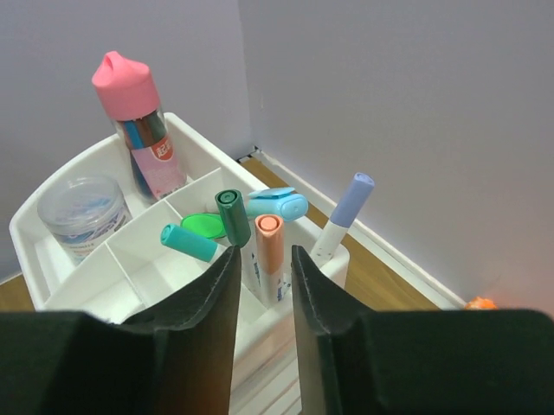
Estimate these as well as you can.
[request] To touch the green-capped marker at pixel column 228, row 199, would the camera have to travel farther than the pink-capped bottle at pixel column 124, row 84 is from it?
[reply] No
[request] If the pink-capped bottle at pixel column 124, row 84 were turned to face toward the green-capped marker at pixel column 228, row 199, which way would it face in the image, left or right?
[reply] Right
[request] If a vertical line is drawn on the image halfway between the green-capped marker at pixel column 228, row 199 and the pink-capped bottle at pixel column 124, row 84, is the pink-capped bottle at pixel column 124, row 84 to its left or right?
[reply] Left
[request] Which would a lidar pulse from the camera bounce back from later: the green-capped marker at pixel column 228, row 199 or the pink-capped bottle at pixel column 124, row 84?
[reply] The pink-capped bottle
